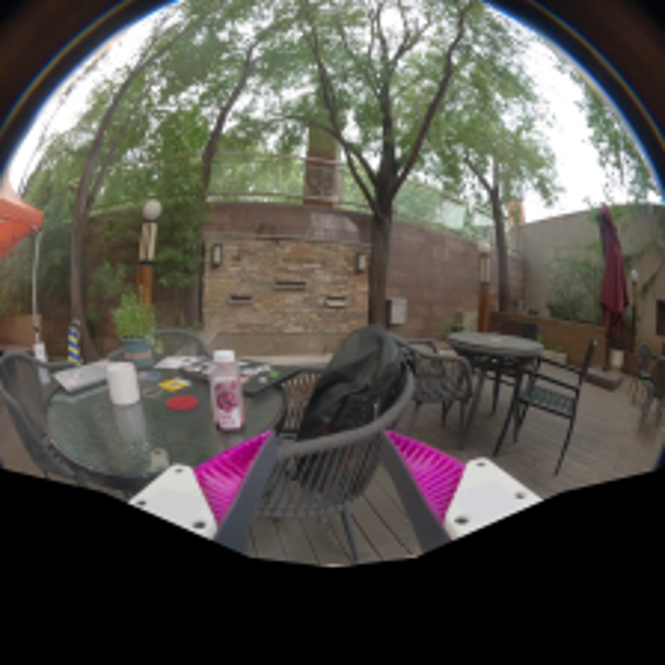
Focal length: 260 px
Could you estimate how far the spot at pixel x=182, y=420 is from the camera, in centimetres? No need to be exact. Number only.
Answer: 48
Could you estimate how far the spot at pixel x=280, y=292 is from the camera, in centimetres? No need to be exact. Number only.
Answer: 359
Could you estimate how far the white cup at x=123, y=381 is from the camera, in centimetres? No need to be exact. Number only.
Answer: 47
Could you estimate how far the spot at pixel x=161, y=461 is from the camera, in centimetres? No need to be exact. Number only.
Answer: 31
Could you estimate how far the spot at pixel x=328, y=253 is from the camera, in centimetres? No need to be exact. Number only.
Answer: 379
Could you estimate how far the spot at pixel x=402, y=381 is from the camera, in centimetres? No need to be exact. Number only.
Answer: 63
